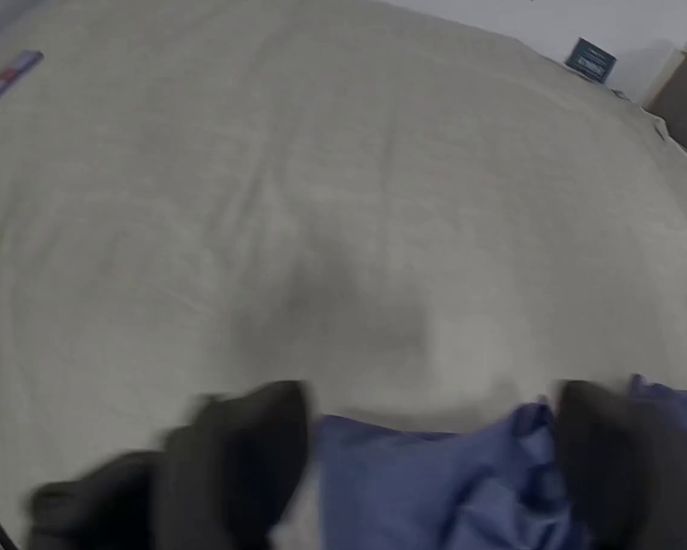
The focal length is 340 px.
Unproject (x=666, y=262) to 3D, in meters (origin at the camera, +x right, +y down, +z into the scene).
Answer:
(0.477, -0.003, 0.349)

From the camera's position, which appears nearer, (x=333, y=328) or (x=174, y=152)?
(x=333, y=328)

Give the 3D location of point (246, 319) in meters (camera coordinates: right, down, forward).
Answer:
(-0.071, 0.032, 0.245)

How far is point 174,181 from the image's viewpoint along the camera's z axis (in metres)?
0.291

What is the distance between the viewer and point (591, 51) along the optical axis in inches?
29.25

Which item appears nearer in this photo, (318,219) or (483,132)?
(318,219)

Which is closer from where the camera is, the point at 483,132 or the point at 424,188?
the point at 424,188

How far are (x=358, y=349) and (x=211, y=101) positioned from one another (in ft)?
1.049

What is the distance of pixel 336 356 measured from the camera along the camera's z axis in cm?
24.2

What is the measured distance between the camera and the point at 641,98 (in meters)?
0.806

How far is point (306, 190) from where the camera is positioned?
1.021ft

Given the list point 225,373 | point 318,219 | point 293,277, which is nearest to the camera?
point 225,373

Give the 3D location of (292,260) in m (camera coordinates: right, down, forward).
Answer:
(-0.041, -0.011, 0.274)

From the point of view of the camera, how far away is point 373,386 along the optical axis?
235 mm

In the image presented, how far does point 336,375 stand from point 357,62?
454 millimetres

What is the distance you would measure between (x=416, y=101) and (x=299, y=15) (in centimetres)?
34.5

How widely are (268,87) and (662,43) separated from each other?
1.322m

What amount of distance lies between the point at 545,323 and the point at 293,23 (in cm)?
62.6

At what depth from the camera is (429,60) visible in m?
0.518

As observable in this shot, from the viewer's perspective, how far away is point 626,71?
0.752m

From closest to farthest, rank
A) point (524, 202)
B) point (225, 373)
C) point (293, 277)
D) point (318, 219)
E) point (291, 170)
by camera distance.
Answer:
point (225, 373)
point (293, 277)
point (318, 219)
point (291, 170)
point (524, 202)

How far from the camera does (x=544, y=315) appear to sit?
0.282 m

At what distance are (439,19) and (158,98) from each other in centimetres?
78.9
